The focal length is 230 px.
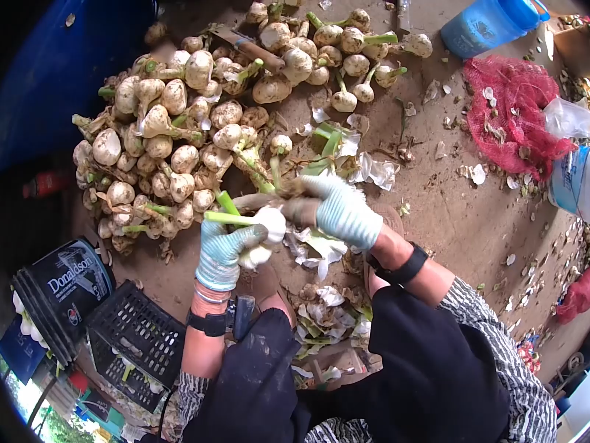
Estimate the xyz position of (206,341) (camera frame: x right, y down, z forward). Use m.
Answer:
(-0.125, 0.162, 0.264)

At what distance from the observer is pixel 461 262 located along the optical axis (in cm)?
47.2

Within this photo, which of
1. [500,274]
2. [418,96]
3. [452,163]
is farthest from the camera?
[500,274]

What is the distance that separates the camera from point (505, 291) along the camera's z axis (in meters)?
0.497

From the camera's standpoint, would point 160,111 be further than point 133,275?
No

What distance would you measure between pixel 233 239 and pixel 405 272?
8.36 inches

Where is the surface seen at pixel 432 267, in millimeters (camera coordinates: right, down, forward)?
(173, 57, 246)

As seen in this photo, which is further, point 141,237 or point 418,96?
point 141,237

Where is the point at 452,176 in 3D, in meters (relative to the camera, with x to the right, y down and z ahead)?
(0.350, -0.107, 0.414)

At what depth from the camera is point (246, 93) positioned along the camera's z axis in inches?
14.17

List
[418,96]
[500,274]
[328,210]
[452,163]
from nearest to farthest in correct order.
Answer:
[328,210] < [418,96] < [452,163] < [500,274]

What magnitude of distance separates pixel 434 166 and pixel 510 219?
32.9 centimetres

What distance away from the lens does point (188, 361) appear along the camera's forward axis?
253 mm

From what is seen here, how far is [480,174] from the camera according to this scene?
1.300ft

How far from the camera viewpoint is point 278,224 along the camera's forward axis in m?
0.280

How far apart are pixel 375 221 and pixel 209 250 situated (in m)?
0.200

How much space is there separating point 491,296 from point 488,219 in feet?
0.974

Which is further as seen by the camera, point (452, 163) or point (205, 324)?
point (452, 163)

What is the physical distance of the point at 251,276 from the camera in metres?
0.470

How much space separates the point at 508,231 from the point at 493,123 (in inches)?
12.45

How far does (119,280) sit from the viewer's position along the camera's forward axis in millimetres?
549

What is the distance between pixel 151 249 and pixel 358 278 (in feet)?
1.734

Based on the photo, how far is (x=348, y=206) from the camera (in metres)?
0.248
